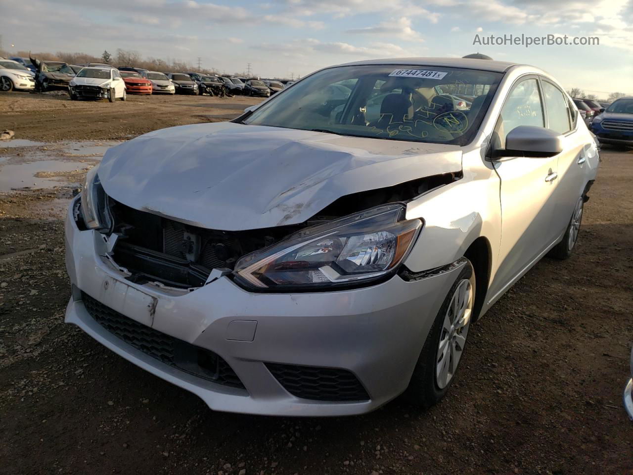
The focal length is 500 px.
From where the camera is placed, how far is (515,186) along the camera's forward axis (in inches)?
108

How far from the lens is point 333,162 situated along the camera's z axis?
2.15 metres

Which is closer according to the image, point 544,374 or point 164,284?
point 164,284

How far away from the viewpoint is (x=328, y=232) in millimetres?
1891

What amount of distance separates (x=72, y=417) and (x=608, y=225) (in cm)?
627

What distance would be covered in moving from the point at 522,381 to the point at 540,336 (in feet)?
2.08

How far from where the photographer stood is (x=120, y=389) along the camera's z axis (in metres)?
2.35

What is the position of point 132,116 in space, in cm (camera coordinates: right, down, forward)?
(-593, -392, 1602)

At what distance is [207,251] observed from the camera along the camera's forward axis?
6.91ft

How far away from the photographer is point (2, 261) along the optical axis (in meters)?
3.68

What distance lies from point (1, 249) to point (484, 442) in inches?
149

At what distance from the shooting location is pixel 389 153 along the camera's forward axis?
2.31 meters

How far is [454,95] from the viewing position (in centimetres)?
295

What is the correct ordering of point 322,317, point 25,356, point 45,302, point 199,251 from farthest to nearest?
1. point 45,302
2. point 25,356
3. point 199,251
4. point 322,317

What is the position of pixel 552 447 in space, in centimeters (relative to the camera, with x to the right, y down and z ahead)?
(102, 91, 215)

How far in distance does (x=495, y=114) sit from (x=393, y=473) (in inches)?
76.1

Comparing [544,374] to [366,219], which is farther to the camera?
[544,374]

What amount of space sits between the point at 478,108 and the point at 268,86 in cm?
4266

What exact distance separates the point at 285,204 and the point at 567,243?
3.59 meters

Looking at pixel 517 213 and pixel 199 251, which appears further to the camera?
pixel 517 213

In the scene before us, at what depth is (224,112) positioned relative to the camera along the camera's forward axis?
21516mm

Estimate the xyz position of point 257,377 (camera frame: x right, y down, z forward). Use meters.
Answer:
(-0.22, 0.52, 1.84)

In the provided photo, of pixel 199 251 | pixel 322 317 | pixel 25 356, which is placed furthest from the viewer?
pixel 25 356
